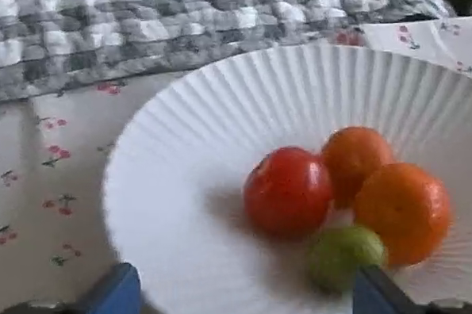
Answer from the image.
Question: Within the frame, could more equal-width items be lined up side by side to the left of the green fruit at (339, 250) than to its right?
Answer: yes

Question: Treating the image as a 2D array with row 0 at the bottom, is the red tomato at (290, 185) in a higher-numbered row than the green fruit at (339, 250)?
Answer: yes

